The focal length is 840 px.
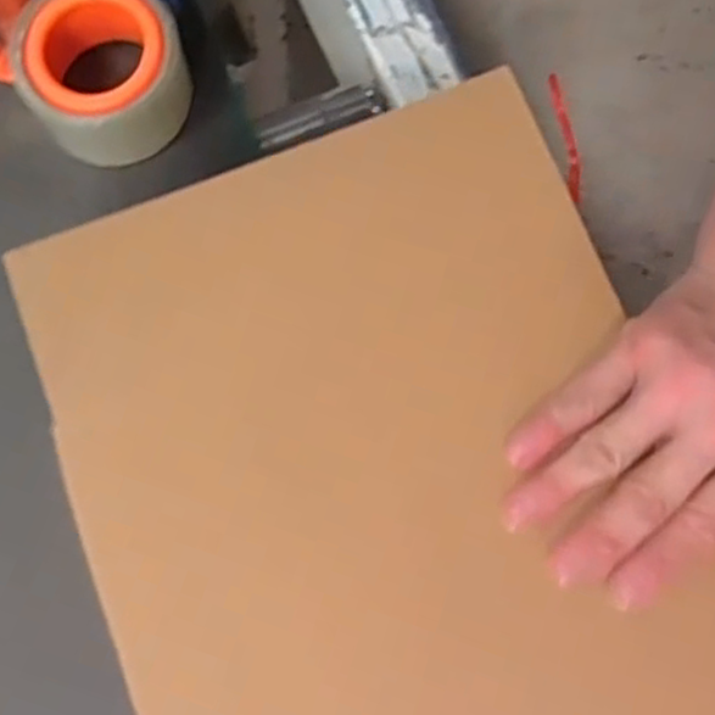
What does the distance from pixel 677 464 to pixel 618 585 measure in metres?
0.052

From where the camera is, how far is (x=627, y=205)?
4.524ft

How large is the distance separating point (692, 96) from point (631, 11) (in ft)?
0.570

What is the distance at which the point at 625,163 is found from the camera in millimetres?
1392

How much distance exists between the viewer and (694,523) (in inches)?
13.27

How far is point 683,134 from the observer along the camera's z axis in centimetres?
141.0

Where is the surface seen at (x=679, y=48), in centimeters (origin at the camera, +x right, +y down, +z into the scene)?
(52.2, -51.1, 143.1)

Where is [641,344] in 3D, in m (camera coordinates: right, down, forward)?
(0.112, -0.006, 0.348)

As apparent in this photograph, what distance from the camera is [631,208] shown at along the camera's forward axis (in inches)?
54.23

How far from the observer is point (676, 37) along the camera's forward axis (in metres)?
1.428

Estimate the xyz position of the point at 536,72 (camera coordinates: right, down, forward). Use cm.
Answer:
(29.3, -47.6, 142.7)

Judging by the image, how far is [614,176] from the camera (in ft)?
4.553

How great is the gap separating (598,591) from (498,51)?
1.241 metres

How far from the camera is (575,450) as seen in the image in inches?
13.67

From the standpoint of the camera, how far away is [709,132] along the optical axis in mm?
1411
